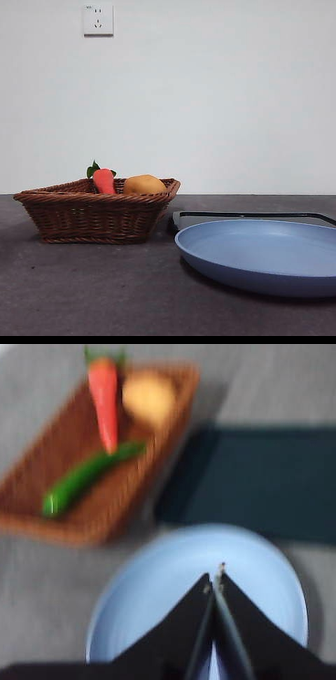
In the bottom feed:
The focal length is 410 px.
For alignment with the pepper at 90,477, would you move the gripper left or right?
Left!

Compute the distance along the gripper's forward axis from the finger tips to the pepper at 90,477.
Roughly 38.7 cm ahead of the tips.

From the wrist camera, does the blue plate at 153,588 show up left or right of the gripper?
From what I can see, left.

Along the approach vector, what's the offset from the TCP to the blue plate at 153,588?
25.7 cm or so.

